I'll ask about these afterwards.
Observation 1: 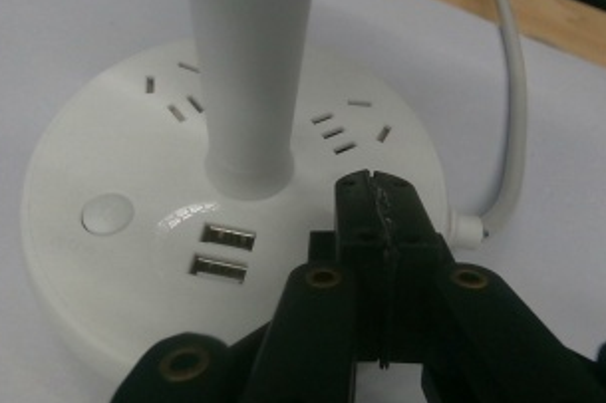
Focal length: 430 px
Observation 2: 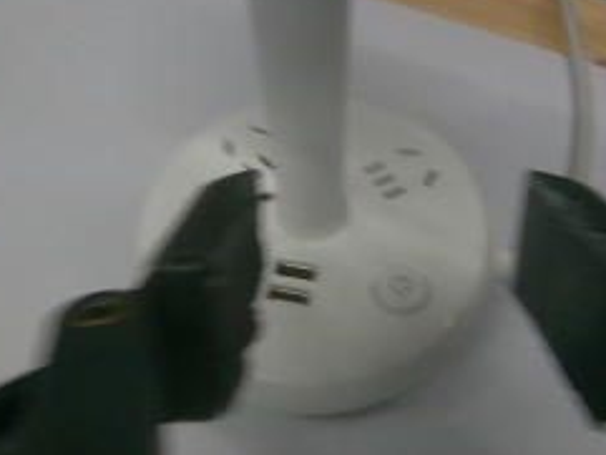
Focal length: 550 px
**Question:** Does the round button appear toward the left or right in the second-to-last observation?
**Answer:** Left.

